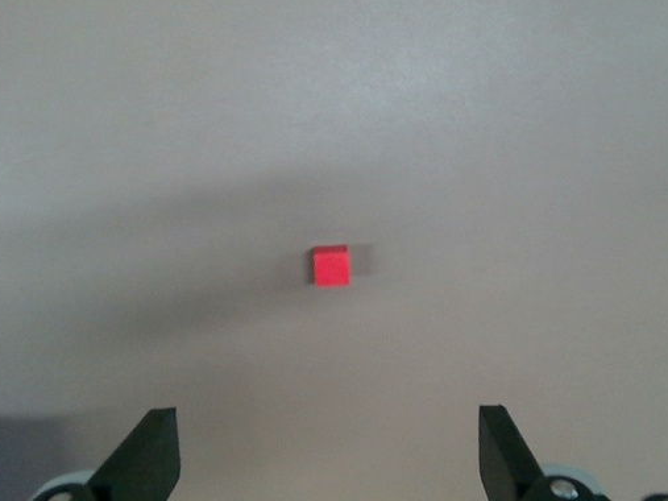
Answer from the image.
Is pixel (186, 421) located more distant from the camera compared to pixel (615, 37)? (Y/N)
Y

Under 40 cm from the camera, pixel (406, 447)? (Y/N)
N

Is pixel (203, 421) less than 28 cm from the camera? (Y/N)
N

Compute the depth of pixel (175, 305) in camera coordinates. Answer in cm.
56.6

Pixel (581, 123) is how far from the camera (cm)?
52.3

